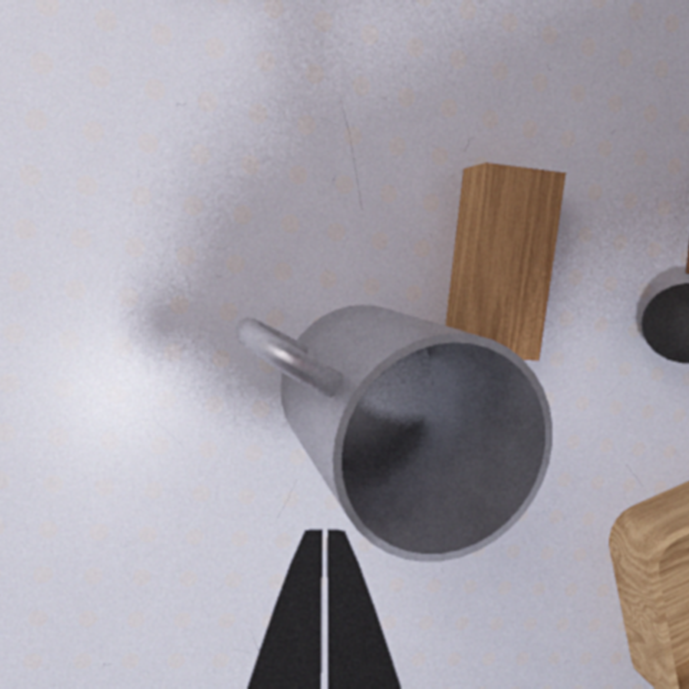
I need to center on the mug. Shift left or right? Right, as far as I can tell.
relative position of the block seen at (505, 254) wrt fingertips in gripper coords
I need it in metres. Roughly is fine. Head 0.09 m to the right, 0.04 m up and 0.15 m forward.
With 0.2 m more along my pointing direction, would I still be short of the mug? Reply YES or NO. NO.
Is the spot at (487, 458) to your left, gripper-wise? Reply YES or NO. NO.
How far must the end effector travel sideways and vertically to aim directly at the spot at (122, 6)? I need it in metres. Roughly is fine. That's 0.09 m to the left and 0.14 m up.
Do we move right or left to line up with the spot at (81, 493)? Should be left.
